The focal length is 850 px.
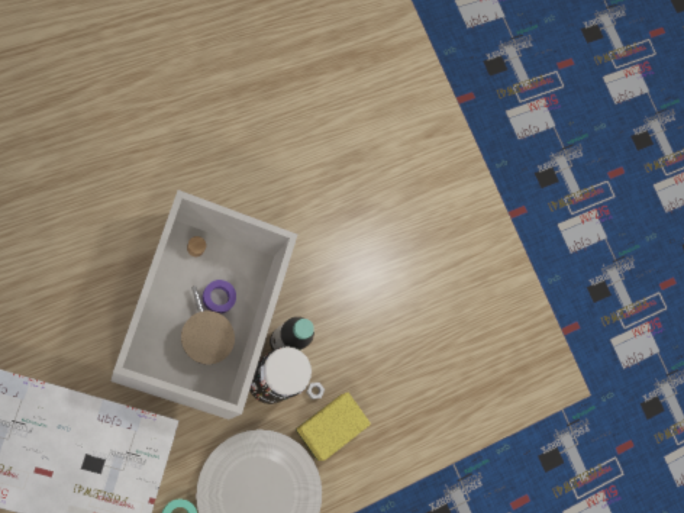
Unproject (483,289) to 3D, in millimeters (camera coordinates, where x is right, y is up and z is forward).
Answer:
(258, -61, 1573)

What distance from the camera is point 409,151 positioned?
1.600m

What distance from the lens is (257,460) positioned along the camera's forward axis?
137.1cm

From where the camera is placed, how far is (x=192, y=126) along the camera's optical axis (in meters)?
1.488

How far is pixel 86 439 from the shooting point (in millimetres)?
1256

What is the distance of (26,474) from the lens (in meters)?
1.219

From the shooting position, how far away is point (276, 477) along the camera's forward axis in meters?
1.373

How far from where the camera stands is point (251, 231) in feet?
4.527

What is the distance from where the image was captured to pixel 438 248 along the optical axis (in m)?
1.567

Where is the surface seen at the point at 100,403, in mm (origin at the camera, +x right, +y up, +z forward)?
(-368, -224, 1275)

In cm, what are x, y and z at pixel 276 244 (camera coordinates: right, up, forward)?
(-10.9, 2.0, 140.6)

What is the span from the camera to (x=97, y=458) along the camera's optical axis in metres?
1.254
